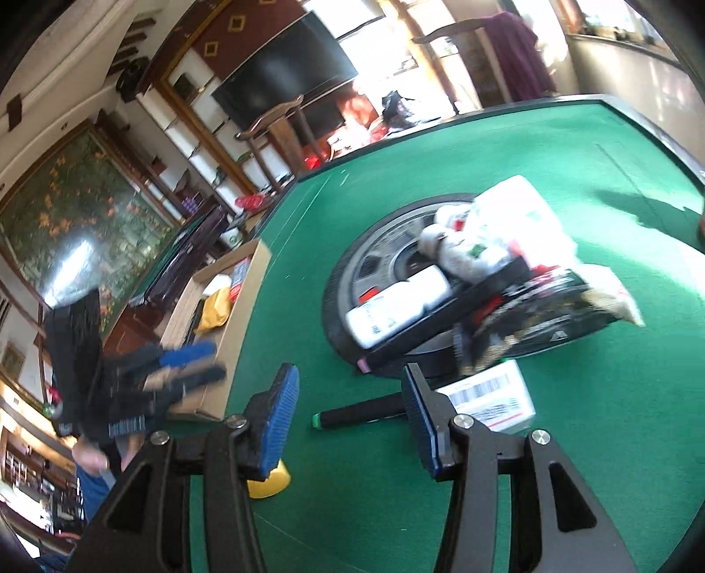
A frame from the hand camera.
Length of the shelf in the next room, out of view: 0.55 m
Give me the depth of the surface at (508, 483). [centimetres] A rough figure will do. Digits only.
11
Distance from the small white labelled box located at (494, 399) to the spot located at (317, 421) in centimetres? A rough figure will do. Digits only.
13
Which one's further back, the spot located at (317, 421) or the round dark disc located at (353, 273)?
round dark disc
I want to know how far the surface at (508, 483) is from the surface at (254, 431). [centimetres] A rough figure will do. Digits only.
14
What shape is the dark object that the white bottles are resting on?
It is round, like a flat disc.
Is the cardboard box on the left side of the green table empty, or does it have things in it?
It has several items in it.
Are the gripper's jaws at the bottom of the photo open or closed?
They are open.
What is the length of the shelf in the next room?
0.55 m
